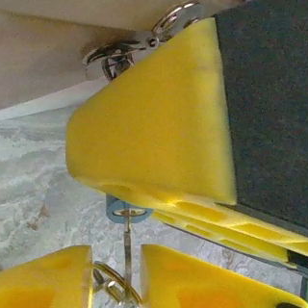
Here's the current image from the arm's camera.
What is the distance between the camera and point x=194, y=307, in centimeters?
7.6 cm from the camera.

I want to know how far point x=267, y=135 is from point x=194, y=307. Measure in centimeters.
Roughly 3.6 cm in a straight line.

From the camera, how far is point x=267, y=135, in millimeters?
Its depth is about 69 mm.

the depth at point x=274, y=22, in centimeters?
Depth: 6.9 cm.

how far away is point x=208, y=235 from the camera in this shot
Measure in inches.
Point x=208, y=235 sits about 4.0 in away.

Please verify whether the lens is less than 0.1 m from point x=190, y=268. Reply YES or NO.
YES.

